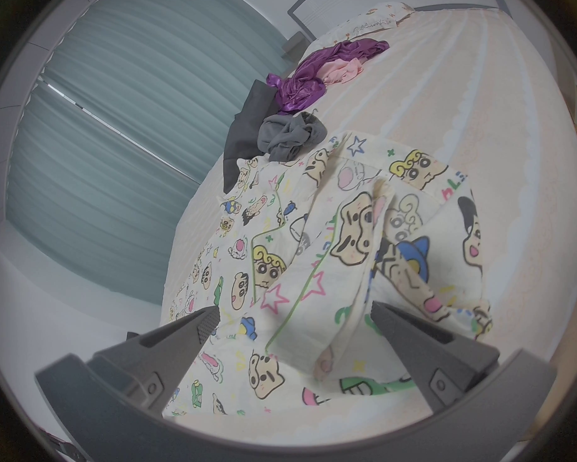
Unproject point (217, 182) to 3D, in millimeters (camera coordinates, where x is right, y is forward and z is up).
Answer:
(-310, 658, 208)

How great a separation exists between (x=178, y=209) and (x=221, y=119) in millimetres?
922

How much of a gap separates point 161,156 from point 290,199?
1539 mm

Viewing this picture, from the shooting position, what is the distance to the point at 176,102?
3.073ft

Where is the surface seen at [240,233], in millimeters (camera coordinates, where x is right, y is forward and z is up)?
(-80, 268, -5)

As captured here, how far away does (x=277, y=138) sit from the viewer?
243 millimetres

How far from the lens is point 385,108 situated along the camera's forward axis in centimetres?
16.2

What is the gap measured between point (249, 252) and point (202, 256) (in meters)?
0.199

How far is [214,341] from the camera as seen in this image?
0.178 meters

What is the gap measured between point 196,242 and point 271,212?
379 millimetres

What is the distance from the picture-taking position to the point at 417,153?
103 mm

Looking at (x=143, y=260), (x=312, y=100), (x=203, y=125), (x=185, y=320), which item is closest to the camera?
(x=185, y=320)

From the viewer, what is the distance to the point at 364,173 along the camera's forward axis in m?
0.148

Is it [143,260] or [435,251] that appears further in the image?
[143,260]

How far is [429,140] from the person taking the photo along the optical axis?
108 millimetres

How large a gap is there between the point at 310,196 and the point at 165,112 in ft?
5.191

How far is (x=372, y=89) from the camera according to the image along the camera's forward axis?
19.9 cm

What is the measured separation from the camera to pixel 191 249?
0.499m

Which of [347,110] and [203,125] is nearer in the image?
[347,110]

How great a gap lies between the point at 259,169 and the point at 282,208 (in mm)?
119

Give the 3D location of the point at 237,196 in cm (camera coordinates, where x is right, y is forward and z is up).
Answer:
(-11.7, 36.0, 7.8)

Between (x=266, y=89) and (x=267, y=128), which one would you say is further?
(x=266, y=89)

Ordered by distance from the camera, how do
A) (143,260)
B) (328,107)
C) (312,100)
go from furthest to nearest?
1. (143,260)
2. (312,100)
3. (328,107)
